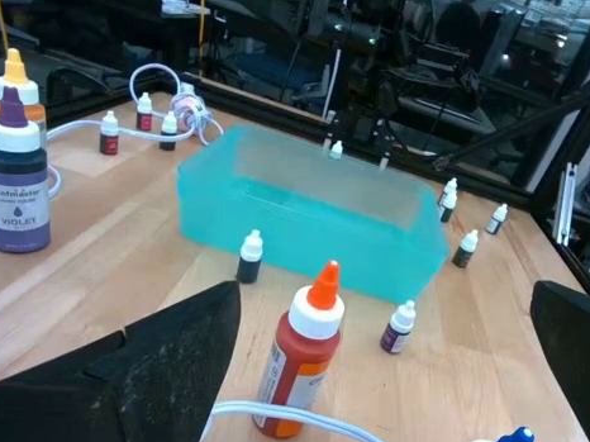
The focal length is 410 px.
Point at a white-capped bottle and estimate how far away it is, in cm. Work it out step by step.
Pixel: (403, 319)
Edge pixels: (389, 351), (412, 301)
Size in the image = sqrt((412 - 389)^2 + (351 - 301)^2) = 55 px
Real size: about 4.5 cm
Depth = focal length * real size / size in the image = 410 * 4.5 / 55 = 33.5 cm
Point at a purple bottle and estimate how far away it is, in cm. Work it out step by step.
Pixel: (14, 156)
Edge pixels: (10, 87), (20, 252)
Size in the image = sqrt((20 - 10)^2 + (252 - 87)^2) = 165 px
Real size: about 11.8 cm
Depth = focal length * real size / size in the image = 410 * 11.8 / 165 = 29.3 cm
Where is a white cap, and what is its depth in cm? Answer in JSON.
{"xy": [253, 243], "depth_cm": 34.2}
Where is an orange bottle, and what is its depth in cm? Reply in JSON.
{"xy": [307, 336], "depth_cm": 20.9}
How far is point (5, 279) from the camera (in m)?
0.280
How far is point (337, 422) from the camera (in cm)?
24.3
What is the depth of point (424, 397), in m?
0.310
